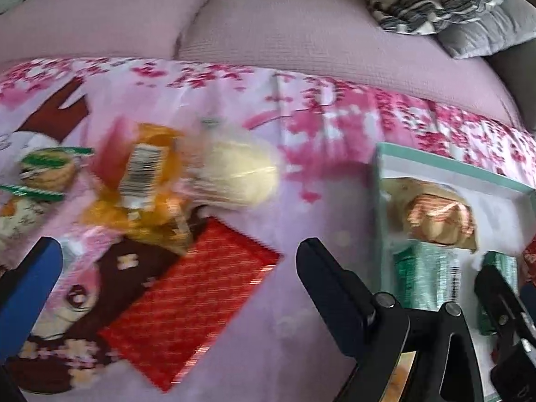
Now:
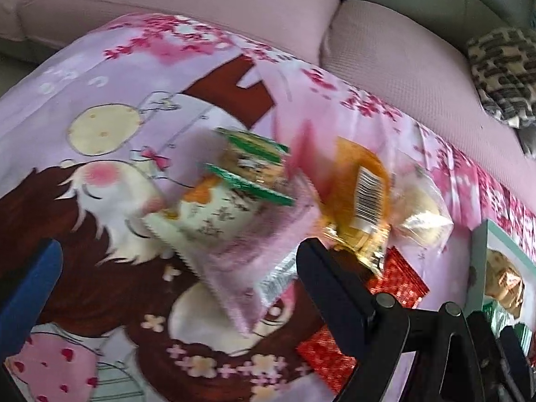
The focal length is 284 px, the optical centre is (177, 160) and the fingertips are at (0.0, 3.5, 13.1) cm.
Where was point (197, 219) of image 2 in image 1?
[8, 229]
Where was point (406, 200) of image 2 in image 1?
[204, 160]
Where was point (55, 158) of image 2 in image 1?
out of view
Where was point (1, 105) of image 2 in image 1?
out of view
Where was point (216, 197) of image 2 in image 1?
[19, 208]
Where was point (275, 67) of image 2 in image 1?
[103, 77]
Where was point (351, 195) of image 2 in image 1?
[120, 175]
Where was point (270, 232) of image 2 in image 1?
[39, 227]
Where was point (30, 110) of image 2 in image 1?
out of view
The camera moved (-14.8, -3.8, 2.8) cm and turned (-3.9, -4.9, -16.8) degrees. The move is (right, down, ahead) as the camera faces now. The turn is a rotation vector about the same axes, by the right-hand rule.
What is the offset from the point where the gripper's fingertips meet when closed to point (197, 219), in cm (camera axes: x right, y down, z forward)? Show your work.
In image 1: (8, 229)
Lens distortion: too large to triangulate
Depth by eye ≈ 19.1 cm
Right of the camera = (x - centre x) * depth / focal length = (197 - 177) * 19.1 / 284 = 1.3 cm
Down from the camera = (y - centre y) * depth / focal length = (219 - 160) * 19.1 / 284 = 4.0 cm
From the fingertips = (right, down, depth) - fingertips = (1.3, 4.0, 19.1) - (0.0, 3.5, 13.1) = (1.3, 0.5, 6.0) cm
Would closing now pinch that exact spot? no
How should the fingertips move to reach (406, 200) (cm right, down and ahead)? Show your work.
In image 1: (204, 160)
Lens distortion: too large to triangulate
Depth by eye ≈ 16.3 cm
Right of the camera ≈ 17.5 cm
Down from the camera ≈ 3.1 cm
From the fingertips = (right, down, depth) - fingertips = (17.5, 3.1, 16.3) - (0.0, 3.5, 13.1) = (17.5, -0.4, 3.2) cm
Would closing now pinch that exact spot? no
